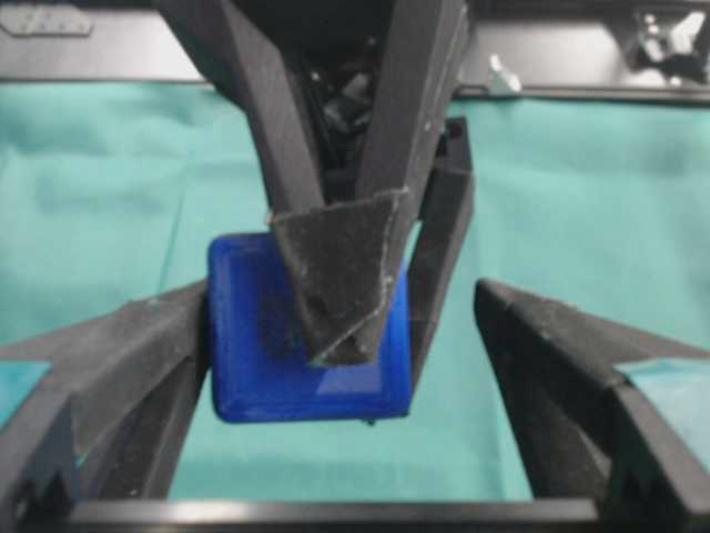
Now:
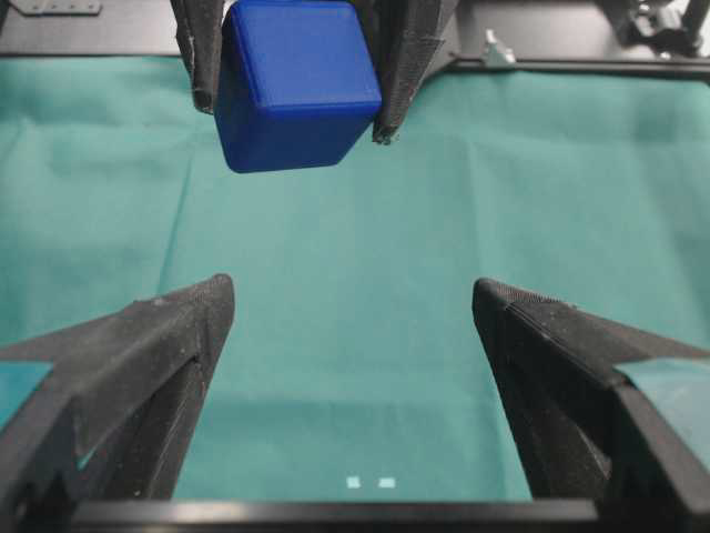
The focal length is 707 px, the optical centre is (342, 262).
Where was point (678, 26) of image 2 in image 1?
[689, 50]
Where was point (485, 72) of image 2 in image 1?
[490, 100]
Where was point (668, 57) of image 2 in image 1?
[679, 83]
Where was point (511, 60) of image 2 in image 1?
[517, 87]
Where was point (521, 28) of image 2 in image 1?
[527, 52]
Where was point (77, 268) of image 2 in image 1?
[62, 311]
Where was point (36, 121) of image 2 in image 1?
[21, 150]
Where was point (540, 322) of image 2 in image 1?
on the gripper
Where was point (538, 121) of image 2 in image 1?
[545, 152]
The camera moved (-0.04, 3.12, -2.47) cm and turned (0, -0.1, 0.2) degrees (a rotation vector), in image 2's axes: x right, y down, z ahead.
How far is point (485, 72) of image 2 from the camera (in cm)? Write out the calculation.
In image 1: (490, 100)
Lens distortion: small
Without the rotation = (490, 100) rotated by (0, 0.1, -0.2) degrees = (491, 99)
Parallax in y = 99 − 72 = 27 px
Pixels from centre = 99 − 262 = -163 px
Depth = (focal length × move down − pixels from centre × move ahead) ÷ parallax = (707 × 3.12 − (-163) × (-2.47)) ÷ 27 = (2205.84 − 402.61) ÷ 27 = 1803.23 ÷ 27 = 66.8 cm
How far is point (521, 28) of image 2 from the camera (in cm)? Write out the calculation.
In image 1: (527, 52)
Lens distortion: small
Without the rotation = (527, 52) rotated by (0, 0.1, -0.2) degrees = (528, 51)
Parallax in y = 51 − 28 = 23 px
Pixels from centre = 51 − 262 = -211 px
Depth = (focal length × move down − pixels from centre × move ahead) ÷ parallax = (707 × 3.12 − (-211) × (-2.47)) ÷ 23 = (2205.84 − 521.17) ÷ 23 = 1684.67 ÷ 23 = 73.2 cm
